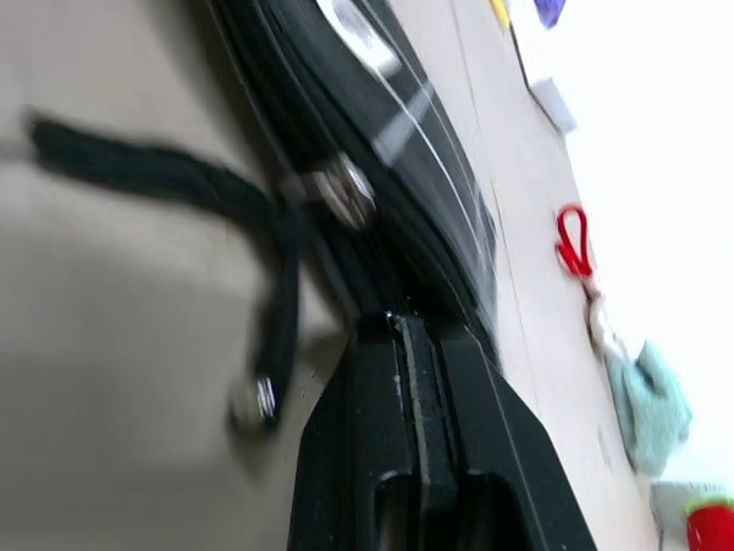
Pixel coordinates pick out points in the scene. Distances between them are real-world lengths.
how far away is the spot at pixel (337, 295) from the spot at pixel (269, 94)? Close to 4.4 centimeters.
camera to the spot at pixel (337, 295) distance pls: The spot at pixel (337, 295) sits about 10.8 centimeters away.
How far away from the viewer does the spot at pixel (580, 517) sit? That's 5.7 centimeters.
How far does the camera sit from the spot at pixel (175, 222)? Around 8.3 centimeters.
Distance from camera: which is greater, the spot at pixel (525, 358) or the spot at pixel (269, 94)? The spot at pixel (525, 358) is deeper.
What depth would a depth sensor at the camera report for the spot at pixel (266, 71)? The depth is 9.1 centimeters.
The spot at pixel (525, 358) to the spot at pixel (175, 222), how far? ~20.0 centimeters
